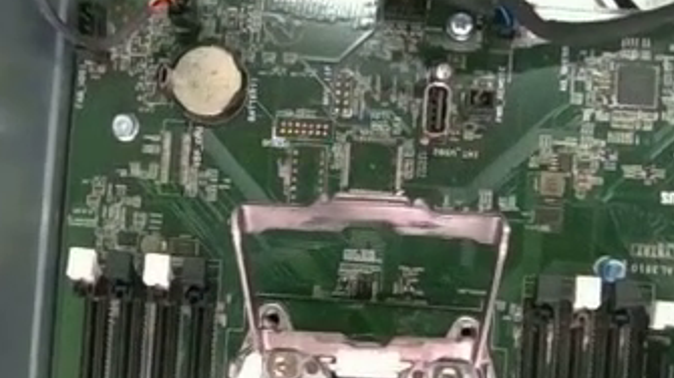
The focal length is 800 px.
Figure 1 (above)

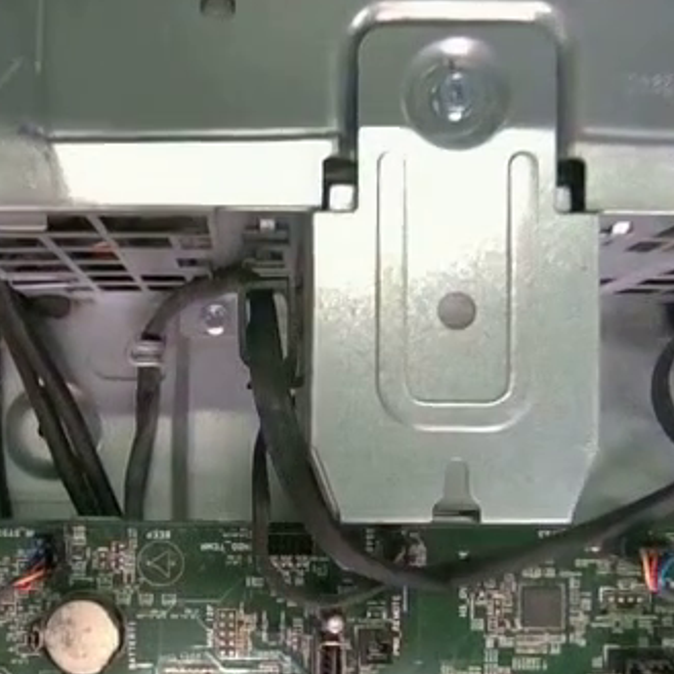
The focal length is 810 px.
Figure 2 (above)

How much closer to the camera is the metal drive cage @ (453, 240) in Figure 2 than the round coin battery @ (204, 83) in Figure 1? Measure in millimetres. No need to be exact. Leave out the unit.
87
